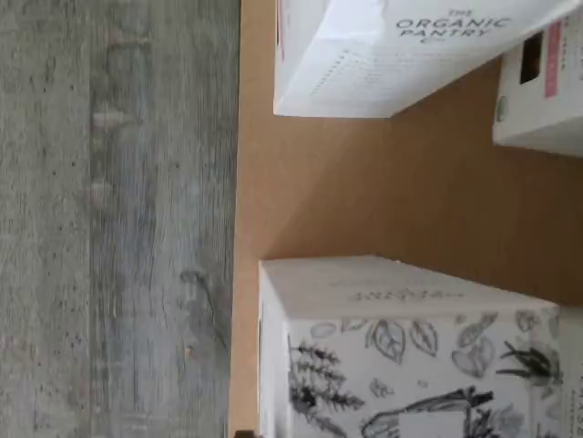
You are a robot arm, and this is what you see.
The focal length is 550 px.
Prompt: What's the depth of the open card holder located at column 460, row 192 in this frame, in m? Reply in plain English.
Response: No open card holder in view, so I can't say.

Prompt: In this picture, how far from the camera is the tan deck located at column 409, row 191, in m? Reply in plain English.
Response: Maybe 0.31 m.

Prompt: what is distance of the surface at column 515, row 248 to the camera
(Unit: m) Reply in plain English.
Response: It's about 0.32 m away.

